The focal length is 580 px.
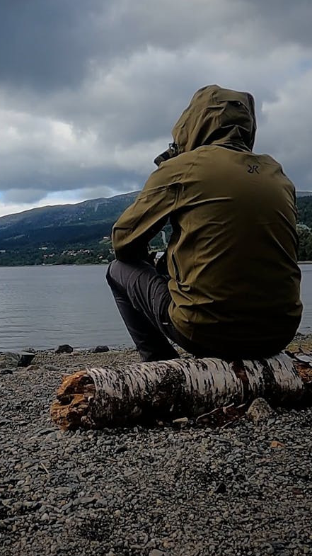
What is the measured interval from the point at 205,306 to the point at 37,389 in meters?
2.80

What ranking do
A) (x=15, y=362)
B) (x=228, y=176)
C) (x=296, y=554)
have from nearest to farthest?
(x=296, y=554) → (x=228, y=176) → (x=15, y=362)

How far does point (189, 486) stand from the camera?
322 centimetres

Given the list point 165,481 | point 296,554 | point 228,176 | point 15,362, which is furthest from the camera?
point 15,362

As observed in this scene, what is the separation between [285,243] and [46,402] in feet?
8.81

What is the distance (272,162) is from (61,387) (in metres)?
2.32

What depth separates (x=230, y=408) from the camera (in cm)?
430

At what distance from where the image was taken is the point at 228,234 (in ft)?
13.1

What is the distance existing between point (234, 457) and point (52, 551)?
1353 mm

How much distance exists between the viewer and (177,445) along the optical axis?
378 cm

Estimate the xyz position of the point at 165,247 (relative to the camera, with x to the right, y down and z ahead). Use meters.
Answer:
(0.08, -0.25, 4.65)

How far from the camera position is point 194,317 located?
414 centimetres

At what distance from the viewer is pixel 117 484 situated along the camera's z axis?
10.7ft

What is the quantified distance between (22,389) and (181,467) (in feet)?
10.5

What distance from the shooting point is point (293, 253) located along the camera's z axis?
169 inches

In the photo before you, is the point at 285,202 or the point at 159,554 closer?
the point at 159,554

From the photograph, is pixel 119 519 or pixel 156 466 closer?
pixel 119 519

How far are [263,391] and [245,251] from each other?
3.73 feet

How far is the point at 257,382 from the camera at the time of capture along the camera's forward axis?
171 inches

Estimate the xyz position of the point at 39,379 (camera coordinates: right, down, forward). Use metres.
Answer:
(-1.44, 1.25, 7.11)

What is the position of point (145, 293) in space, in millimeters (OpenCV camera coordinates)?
(-89, 131, 4851)

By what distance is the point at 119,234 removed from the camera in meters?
4.64

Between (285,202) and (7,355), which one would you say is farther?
(7,355)
